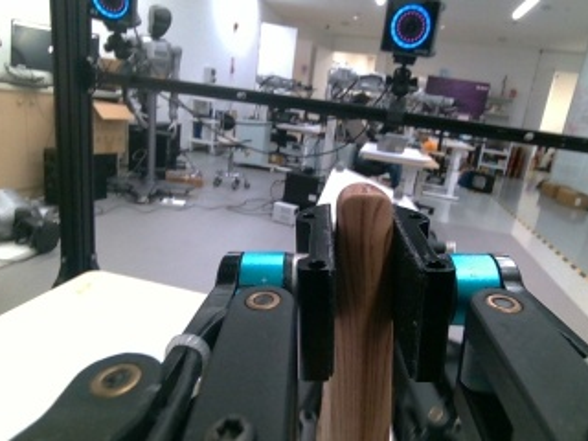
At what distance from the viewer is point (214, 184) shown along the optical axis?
4051 mm

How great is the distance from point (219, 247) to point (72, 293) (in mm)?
1890

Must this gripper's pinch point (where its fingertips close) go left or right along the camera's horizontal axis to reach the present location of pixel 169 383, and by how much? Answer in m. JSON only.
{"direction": "left", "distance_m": 0.035}

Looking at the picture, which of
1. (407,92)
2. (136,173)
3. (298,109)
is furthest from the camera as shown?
(136,173)

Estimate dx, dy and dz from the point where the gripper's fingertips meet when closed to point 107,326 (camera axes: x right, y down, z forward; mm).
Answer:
(-288, 147, 482)

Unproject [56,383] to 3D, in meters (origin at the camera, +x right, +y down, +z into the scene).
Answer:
(-0.274, 0.188, 0.475)

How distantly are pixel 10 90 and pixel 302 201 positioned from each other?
211.9 centimetres

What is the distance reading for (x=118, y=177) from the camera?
3.410 metres

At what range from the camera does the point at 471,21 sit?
18.150 feet

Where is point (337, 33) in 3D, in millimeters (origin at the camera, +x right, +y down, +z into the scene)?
(606, -2602, 5495)

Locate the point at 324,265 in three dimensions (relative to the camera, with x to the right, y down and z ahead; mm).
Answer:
(6, 9, 82)

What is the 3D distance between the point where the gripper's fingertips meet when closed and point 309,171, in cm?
320.6

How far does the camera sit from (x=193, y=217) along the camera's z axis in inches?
120.62

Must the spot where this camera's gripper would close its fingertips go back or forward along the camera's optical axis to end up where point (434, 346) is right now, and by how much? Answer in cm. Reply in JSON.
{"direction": "back", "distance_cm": 3.2}

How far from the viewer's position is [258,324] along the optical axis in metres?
0.066

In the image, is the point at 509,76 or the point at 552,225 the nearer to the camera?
the point at 552,225

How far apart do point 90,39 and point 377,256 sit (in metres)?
1.426

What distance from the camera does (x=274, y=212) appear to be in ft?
10.667

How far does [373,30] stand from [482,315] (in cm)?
600.9

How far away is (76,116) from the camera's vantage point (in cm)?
128.2

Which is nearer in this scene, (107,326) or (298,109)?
(107,326)

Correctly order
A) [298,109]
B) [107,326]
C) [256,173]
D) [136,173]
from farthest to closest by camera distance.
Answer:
[256,173], [136,173], [298,109], [107,326]

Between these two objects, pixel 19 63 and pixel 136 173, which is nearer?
pixel 19 63

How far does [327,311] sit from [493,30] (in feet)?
22.090

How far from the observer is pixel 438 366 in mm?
80

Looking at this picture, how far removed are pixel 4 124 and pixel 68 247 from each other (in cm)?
185.6

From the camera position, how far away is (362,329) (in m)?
0.096
